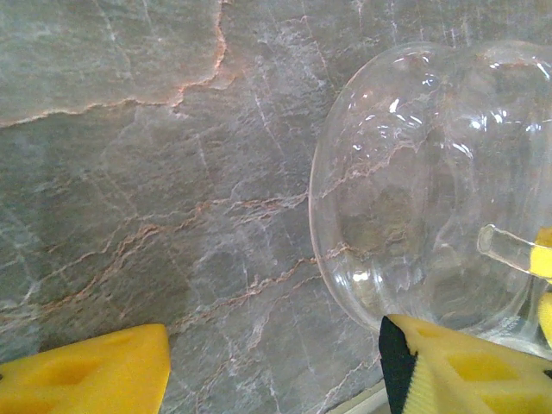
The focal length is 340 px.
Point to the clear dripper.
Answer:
(431, 190)

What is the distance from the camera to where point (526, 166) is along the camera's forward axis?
233mm

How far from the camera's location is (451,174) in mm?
172

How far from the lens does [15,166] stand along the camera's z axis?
7.0 cm

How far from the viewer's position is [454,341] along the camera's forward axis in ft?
0.24

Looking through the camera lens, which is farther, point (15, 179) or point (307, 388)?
point (307, 388)

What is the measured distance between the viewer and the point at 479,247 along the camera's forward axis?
0.20 meters

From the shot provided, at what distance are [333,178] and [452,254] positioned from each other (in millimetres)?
99

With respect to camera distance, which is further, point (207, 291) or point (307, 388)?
point (307, 388)

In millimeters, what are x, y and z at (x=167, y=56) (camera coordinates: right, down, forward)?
(-26, -39, 86)

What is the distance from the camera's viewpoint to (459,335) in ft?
0.25

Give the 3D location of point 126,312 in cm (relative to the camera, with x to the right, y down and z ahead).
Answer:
(-3.7, 2.7, 8.7)

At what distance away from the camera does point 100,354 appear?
7.1cm

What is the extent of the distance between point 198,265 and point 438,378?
64mm

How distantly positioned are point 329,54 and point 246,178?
0.05 meters

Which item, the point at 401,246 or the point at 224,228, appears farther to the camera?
the point at 401,246

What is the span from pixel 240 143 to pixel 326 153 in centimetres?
3.6

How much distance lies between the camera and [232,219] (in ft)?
0.33
